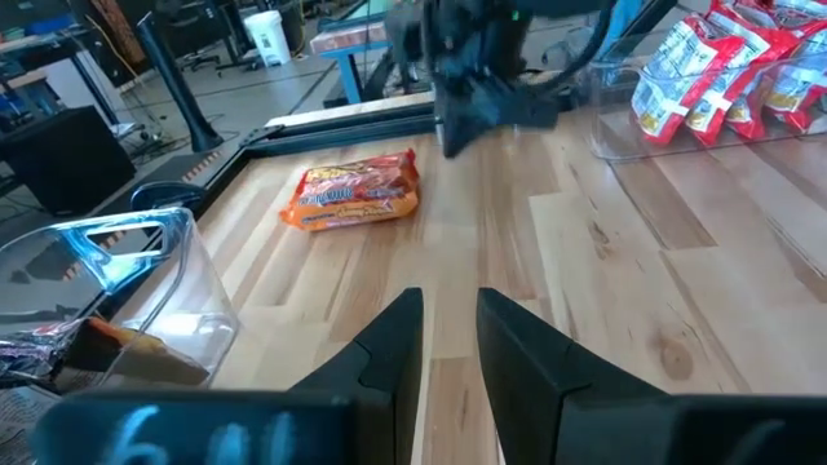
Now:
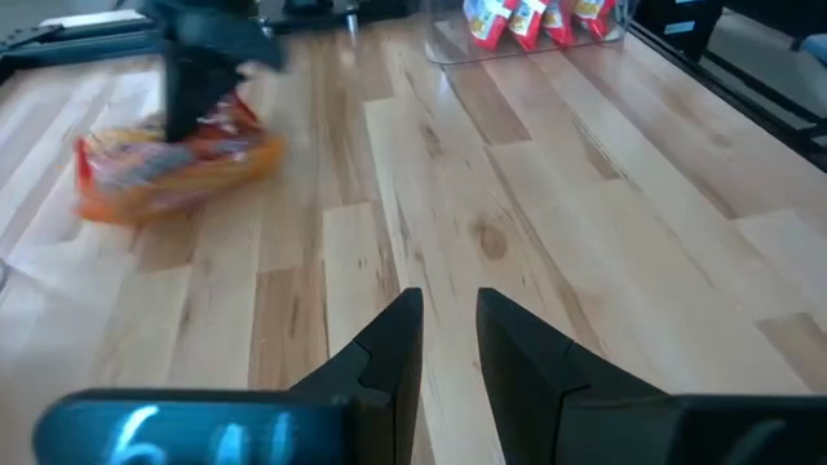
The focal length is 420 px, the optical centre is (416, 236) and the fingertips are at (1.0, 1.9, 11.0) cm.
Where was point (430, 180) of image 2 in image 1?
[600, 282]
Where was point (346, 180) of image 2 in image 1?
[514, 274]
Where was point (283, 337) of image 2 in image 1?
[454, 427]
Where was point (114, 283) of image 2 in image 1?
[312, 347]
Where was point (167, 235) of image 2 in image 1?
[354, 310]
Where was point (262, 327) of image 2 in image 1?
[434, 414]
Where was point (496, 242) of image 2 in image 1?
[678, 359]
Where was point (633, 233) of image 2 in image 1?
out of view
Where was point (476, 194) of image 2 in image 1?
[652, 303]
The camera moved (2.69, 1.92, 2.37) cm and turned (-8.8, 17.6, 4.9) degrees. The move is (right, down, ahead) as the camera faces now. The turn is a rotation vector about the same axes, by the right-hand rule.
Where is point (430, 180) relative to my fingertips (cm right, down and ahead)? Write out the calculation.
Match in image 1: (600, 282)
Lens distortion: small
With the camera's turn undone = (600, 282) rotated by (8.8, -17.6, -4.9) degrees = (461, 206)
Shift in x = 461 - 430 = 31 px
Pixels from centre = 461 - 416 = 45 px
Depth = (focal length × move right - pixels from centre × move ahead) / shift = (420 × 2.69 - 45 × 2.37) / 31 = (1129.8 - 106.65) / 31 = 1023.15 / 31 = 33.0 cm
Right of the camera = (x - centre x) × depth / focal length = (430 - 416) × 33.0 / 420 = 1.1 cm
Down from the camera = (y - centre y) × depth / focal length = (180 - 236) × 33.0 / 420 = -4.4 cm
From the fingertips = (right, down, depth) - fingertips = (1.1, -4.4, 33.0) - (1.0, 1.9, 11.0) = (0.1, -6.3, 22.0) cm
Between the fingers? no
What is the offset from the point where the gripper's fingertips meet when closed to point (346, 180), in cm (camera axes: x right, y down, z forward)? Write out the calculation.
Match in image 1: (514, 274)
Lens distortion: small
With the camera's turn undone = (514, 274) rotated by (8.8, -17.6, -4.9) degrees = (383, 206)
Shift in x = 383 - 346 = 37 px
Pixels from centre = 383 - 416 = -33 px
Depth = (focal length × move right - pixels from centre × move ahead) / shift = (420 × 2.69 - (-33) × 2.37) / 37 = (1129.8 - (-78.21)) / 37 = 1208.01 / 37 = 32.6 cm
Right of the camera = (x - centre x) × depth / focal length = (346 - 416) × 32.6 / 420 = -5.4 cm
Down from the camera = (y - centre y) × depth / focal length = (180 - 236) × 32.6 / 420 = -4.3 cm
From the fingertips = (right, down, depth) - fingertips = (-5.4, -4.3, 32.6) - (1.0, 1.9, 11.0) = (-6.4, -6.2, 21.6) cm
Between the fingers? no
